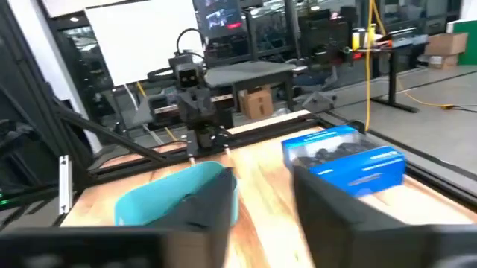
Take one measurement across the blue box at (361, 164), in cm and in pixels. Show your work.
Real span ≈ 22.0 cm
Opposite edges: (297, 137), (401, 182)
Span in pixels = √((401 − 297)² + (182 − 137)²) = 113 px
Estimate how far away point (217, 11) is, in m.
1.148
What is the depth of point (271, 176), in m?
0.547
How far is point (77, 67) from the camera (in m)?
3.221
